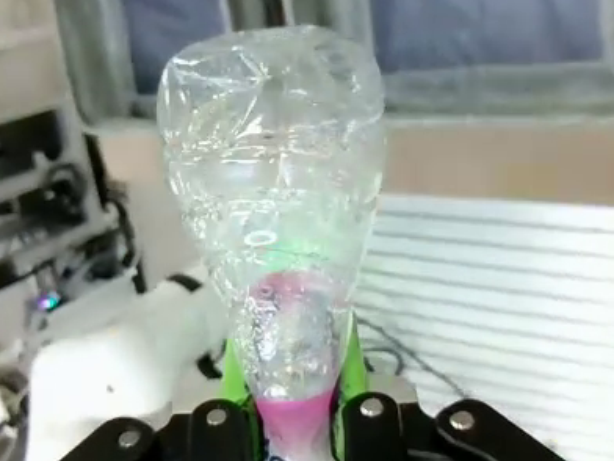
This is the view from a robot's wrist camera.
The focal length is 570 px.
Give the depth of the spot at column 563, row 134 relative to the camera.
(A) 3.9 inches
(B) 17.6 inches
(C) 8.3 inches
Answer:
B
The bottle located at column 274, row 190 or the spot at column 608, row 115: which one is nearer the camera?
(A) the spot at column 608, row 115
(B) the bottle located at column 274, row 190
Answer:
B
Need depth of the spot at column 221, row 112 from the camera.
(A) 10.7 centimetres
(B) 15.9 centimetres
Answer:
A
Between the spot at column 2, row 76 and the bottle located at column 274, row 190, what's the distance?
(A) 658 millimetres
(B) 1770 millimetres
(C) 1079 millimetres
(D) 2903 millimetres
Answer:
D
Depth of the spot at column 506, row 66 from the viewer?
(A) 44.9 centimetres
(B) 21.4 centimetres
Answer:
A
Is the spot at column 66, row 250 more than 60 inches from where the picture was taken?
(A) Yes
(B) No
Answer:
A
